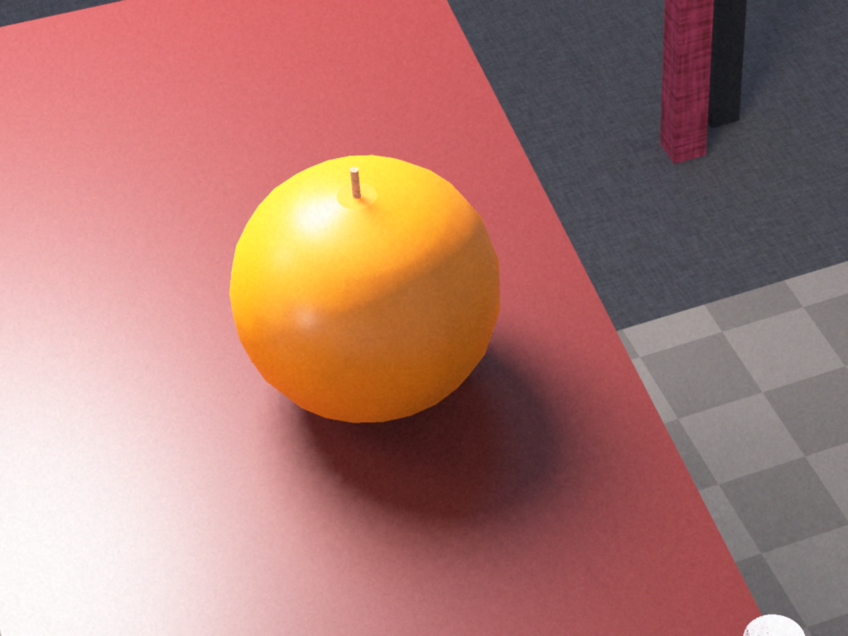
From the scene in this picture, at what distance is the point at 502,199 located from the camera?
75.2 centimetres

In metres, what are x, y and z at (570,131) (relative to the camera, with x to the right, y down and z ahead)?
(0.149, -0.191, 2.264)

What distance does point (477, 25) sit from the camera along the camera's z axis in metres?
2.397

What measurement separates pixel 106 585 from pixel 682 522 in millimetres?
169

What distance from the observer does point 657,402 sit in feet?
3.634

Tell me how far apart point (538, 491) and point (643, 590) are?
4.8 cm

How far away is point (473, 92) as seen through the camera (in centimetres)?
79.3

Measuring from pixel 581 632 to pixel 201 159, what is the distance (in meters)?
0.242

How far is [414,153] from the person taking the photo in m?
0.771

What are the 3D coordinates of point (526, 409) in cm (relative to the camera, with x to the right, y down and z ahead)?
(3.1, 2.8, 68.3)

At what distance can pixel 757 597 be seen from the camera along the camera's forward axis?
3.343 feet

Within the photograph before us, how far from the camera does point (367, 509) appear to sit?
657 millimetres

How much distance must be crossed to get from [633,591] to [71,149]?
275 millimetres

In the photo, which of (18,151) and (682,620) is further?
(18,151)

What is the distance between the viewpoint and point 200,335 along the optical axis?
2.338 ft

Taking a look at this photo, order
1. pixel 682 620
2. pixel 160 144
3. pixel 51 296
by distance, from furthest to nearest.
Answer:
pixel 160 144
pixel 51 296
pixel 682 620

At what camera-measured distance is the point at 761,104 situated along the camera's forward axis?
7.475 ft

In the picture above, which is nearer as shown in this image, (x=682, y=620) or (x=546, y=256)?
(x=682, y=620)

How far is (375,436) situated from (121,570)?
0.088m

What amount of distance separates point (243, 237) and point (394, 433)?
0.251 feet

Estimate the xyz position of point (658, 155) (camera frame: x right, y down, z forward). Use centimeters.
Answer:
(23.6, -16.4, 223.1)

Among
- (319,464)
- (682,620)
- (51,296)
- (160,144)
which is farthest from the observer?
(160,144)
